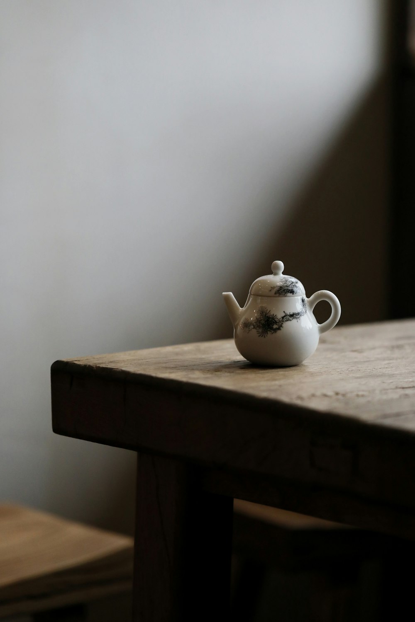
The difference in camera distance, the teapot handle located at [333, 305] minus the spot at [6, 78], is -0.507 metres.
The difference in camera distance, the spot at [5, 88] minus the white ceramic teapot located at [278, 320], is 0.569 metres.
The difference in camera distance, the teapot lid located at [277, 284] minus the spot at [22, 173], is -0.596 metres.
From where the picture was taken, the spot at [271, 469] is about 0.975 metres away.
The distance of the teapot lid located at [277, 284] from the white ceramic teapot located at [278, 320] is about 0.040 metres.
